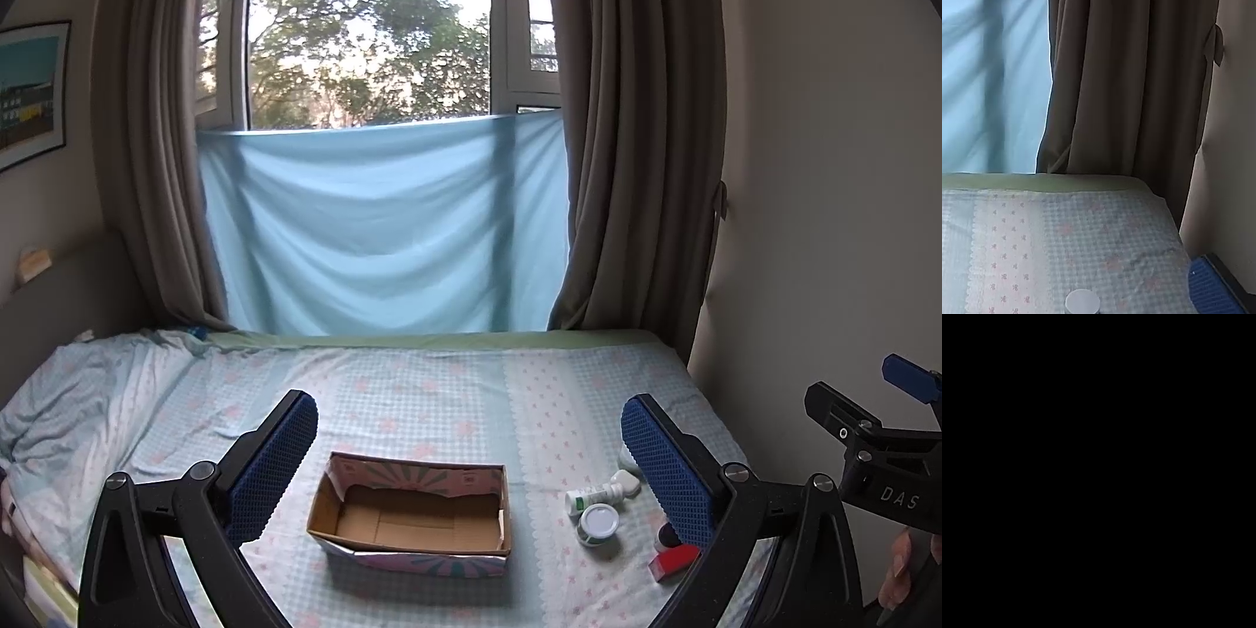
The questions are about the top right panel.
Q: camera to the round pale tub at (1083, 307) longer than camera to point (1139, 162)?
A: nope
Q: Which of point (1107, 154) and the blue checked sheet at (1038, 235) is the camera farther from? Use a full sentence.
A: In terms of distance to the camera, between point (1107, 154) and the blue checked sheet at (1038, 235) the larger belongs to point (1107, 154).
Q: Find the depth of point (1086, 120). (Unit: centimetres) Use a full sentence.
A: Point (1086, 120) sits 98.6 cm from the camera.
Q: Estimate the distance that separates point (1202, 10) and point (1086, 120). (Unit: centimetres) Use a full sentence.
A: A string stretched from point (1202, 10) to point (1086, 120) would measure 45.2 cm.
